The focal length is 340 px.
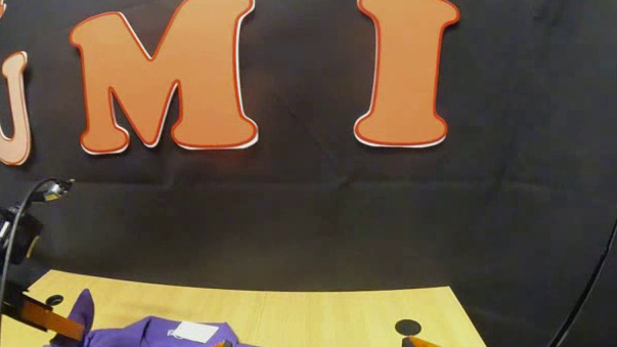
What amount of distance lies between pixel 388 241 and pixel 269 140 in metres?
0.329

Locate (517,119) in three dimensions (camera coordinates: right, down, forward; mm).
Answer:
(385, -126, 518)

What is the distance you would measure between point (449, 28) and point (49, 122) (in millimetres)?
774

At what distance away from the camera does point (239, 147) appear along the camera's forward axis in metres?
0.553

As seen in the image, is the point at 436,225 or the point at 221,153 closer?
the point at 221,153

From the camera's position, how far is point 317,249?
2.150 feet

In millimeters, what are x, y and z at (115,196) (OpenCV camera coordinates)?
(-398, 42, 595)

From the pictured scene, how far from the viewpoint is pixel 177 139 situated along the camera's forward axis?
21.31 inches

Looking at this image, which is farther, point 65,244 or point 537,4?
point 65,244

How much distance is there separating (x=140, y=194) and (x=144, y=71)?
0.901 ft

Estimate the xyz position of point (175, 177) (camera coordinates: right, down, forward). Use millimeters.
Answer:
(-247, 4, 578)

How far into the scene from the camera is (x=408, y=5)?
1.463 ft

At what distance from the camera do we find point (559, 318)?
2.085 ft

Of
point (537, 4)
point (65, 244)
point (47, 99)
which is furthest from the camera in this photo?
point (65, 244)

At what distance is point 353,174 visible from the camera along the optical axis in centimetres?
57.9

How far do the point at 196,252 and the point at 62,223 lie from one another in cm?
36.3

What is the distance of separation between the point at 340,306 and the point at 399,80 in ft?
1.741

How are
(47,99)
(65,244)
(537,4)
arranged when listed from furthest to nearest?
(65,244)
(47,99)
(537,4)

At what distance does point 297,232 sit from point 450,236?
0.323 meters

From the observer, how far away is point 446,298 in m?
0.667

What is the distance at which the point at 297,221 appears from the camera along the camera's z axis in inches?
24.55

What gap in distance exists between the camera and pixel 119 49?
0.466m
